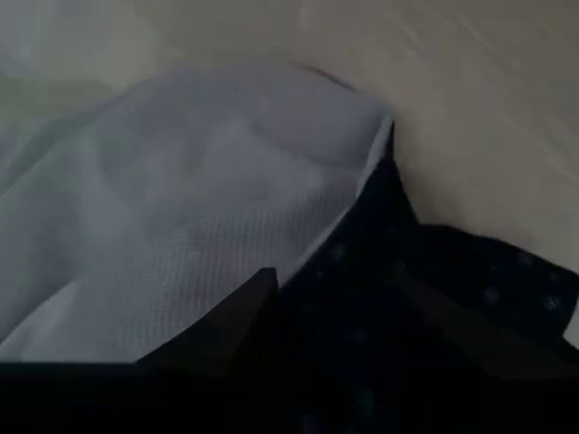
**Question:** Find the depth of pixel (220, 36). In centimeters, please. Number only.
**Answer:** 18.5

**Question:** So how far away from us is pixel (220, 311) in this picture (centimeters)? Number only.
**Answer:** 7.7

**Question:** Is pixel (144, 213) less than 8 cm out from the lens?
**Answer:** no

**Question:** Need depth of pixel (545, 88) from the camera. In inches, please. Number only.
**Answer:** 6.0

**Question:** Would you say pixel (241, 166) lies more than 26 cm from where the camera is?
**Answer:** no

